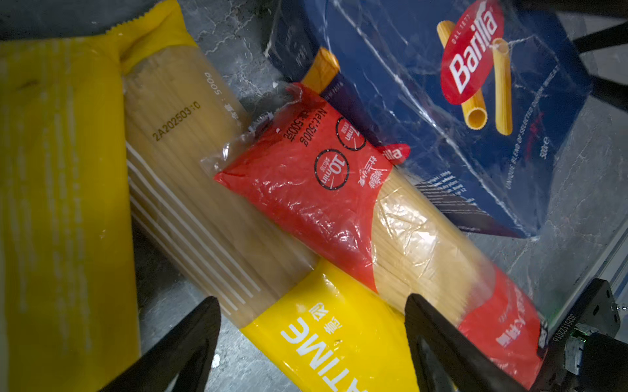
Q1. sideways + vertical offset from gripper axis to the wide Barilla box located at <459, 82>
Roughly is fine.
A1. 8 centimeters to the right, 8 centimeters up.

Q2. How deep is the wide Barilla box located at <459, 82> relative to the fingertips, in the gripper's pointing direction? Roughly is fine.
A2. About 7 centimeters.

